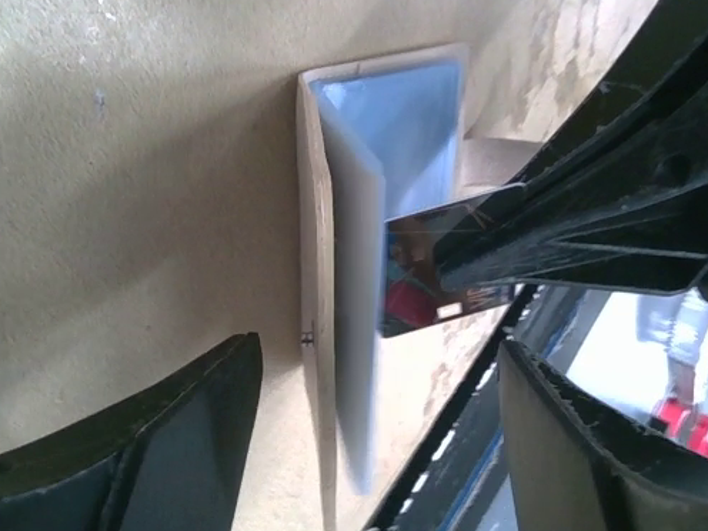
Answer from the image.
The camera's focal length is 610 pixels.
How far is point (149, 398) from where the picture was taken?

10.3 cm

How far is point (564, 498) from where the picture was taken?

8.7 cm

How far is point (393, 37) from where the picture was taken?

19.9 cm

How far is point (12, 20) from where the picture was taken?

12.2 cm

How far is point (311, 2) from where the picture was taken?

17.0 cm

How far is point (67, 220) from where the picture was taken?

14.4 cm

